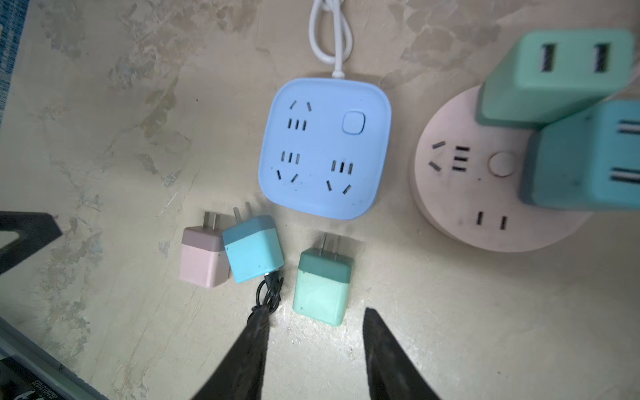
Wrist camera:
Estimate from the photo: is the teal plug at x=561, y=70 more than 33 cm from the gripper's fingertips in a straight line? Yes or no?
no

Which vertical direction in image space decreases the gripper's distance from the blue adapter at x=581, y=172?
up

Right or left: which way would the blue adapter need to move to be horizontally centred in the frame?
left

In the direction the gripper is pointing, would moving 4.5 cm take the fingertips beyond the blue adapter? Yes or no?
yes

